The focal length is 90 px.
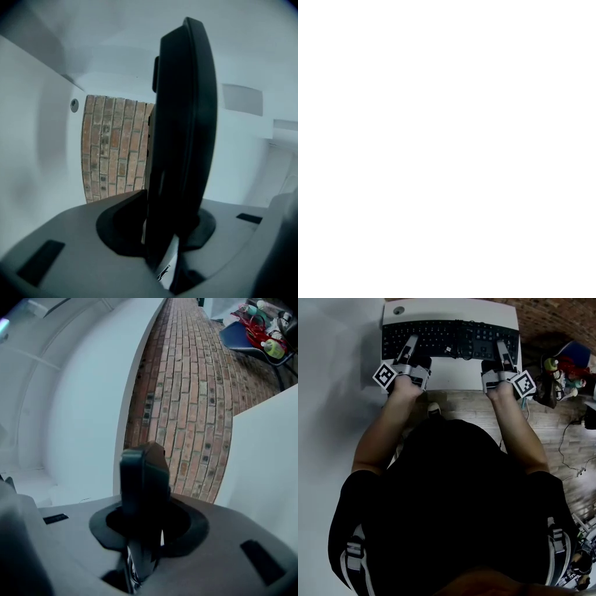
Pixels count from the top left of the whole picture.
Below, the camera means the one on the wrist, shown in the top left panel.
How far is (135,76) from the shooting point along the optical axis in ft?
0.742

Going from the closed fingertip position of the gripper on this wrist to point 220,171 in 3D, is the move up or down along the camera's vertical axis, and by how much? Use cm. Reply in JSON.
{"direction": "down", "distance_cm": 8.5}

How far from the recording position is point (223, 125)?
34.3 centimetres

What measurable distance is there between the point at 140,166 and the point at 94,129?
0.333 meters

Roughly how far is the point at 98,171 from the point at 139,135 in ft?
1.120

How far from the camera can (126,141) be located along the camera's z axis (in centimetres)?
47.3

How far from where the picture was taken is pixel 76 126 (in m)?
0.379

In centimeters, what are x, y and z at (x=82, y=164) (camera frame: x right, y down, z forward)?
(-41.3, 9.5, 47.3)

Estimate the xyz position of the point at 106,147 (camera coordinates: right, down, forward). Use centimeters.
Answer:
(-23.9, -0.8, 46.8)

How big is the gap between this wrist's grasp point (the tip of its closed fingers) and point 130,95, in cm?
42.0

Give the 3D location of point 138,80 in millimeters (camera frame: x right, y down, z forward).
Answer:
(-36, -228, 247)

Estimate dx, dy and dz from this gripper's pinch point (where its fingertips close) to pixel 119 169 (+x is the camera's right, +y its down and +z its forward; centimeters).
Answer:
(-19.4, 7.2, 40.8)

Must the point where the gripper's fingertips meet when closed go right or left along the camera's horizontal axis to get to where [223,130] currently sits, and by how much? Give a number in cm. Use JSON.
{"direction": "right", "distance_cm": 36.0}

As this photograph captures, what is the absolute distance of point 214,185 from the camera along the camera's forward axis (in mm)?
454

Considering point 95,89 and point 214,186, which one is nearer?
point 95,89

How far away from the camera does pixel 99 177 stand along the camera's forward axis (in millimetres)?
514

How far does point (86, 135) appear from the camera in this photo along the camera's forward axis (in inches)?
17.04

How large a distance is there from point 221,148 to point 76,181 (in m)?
0.867

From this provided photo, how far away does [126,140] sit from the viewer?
1.548 feet

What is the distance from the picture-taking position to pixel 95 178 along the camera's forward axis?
51.2 cm

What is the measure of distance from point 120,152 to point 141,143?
5.06 inches

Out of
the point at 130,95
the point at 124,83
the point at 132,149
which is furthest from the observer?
the point at 132,149

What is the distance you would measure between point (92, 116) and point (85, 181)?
41.9 cm

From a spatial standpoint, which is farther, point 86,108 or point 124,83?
point 86,108

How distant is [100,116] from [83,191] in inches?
21.31

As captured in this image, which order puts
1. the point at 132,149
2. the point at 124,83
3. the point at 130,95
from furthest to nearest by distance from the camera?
1. the point at 132,149
2. the point at 130,95
3. the point at 124,83
